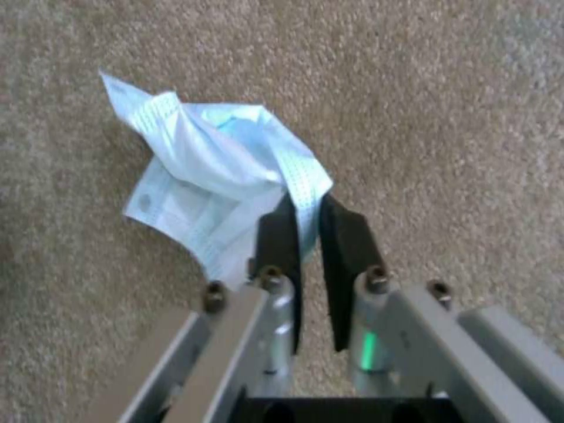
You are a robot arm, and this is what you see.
Prompt: Nearer to camera: point [308, 193], or point [137, 279]?
Response: point [308, 193]

Prompt: Point [533, 147] is how far from the camera? I need it in cm. Number only.
Response: 14.9

Prompt: How far away does point [529, 97] sit from the point where this was shot? I need it in cm. Number only.
Response: 15.1

Prompt: Does point [421, 184] appear closer to the camera than point [47, 184] in this picture? True or false?
Response: true

Prompt: Judging from the image, how far is point [308, 193] from point [529, 97]? I need it in cm. Number only.
Response: 12.8

Prompt: I'd like the distance from the camera to point [540, 98]. I need it in cm. Number only.
Response: 15.0

